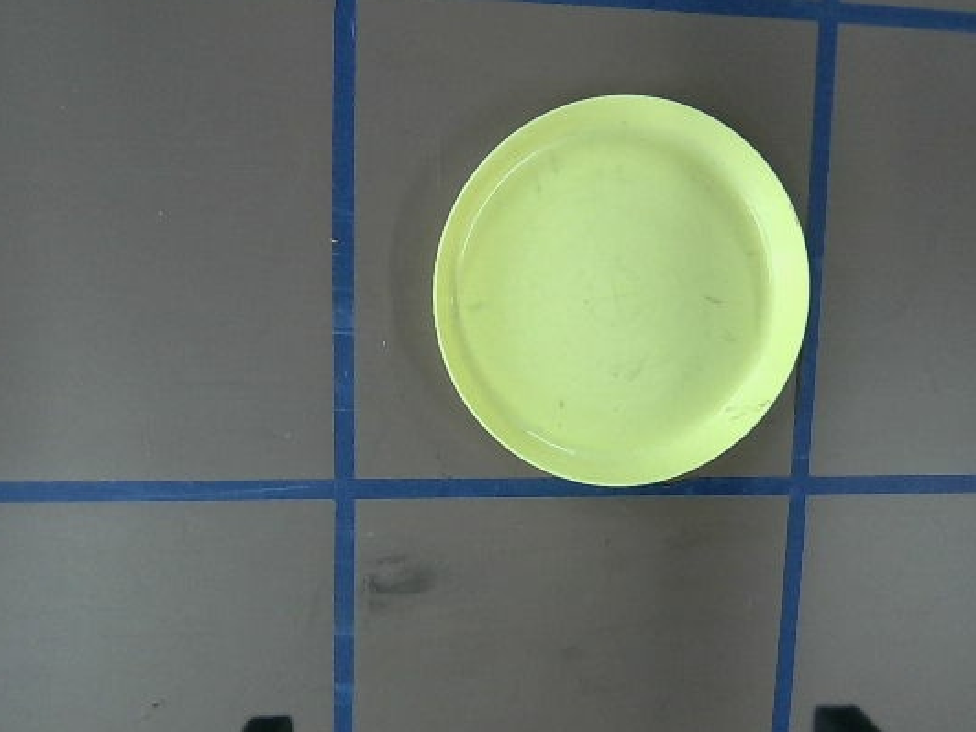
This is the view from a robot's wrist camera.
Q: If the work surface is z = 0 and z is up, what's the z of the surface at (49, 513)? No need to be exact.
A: 0 centimetres
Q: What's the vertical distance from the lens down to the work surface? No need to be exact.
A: 42 centimetres
